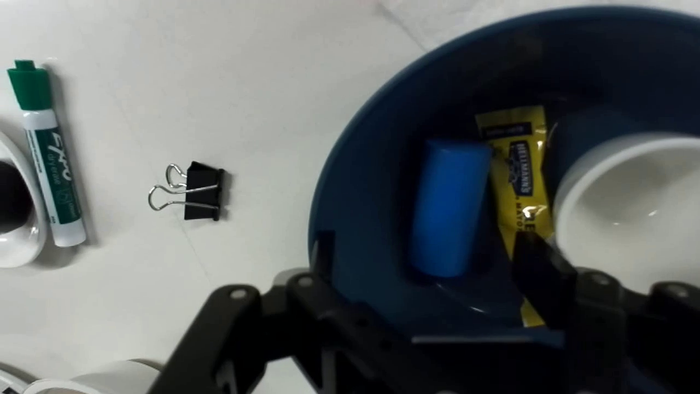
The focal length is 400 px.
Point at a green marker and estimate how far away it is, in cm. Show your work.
Position in the image: (52, 158)
Endpoints: (25, 60), (75, 245)
Span in the image = √((75 - 25)² + (245 - 60)²) = 192 px
Actual span ≈ 12.0 cm
Distance from the camera = focal length · actual span / span in the image = 400 · 12.0 / 192 = 25.0 cm
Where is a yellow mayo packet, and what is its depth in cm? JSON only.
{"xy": [517, 164], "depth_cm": 17.8}
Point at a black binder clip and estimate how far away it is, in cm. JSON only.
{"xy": [203, 191], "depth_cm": 23.6}
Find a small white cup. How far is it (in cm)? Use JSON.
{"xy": [634, 214], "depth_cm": 18.3}
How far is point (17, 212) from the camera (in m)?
0.265
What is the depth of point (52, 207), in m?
0.262
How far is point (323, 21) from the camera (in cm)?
19.0
